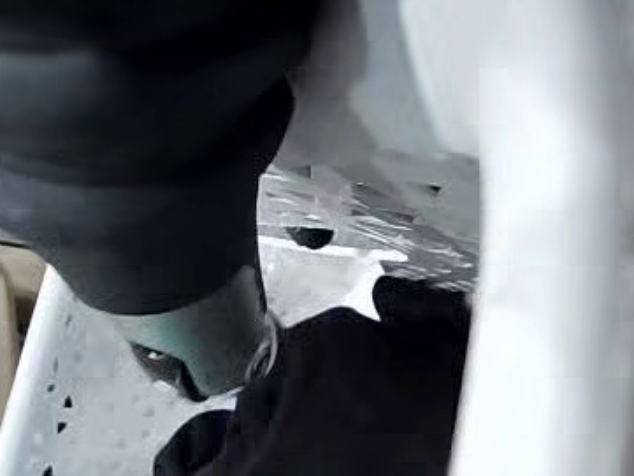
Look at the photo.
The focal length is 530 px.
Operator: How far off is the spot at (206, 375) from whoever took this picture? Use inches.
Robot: That's 3.5in.
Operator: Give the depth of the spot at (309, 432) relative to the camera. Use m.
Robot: 0.135m.
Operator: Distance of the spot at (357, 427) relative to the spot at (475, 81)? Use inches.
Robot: Just about 4.2in.
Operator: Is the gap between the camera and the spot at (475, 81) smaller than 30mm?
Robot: no
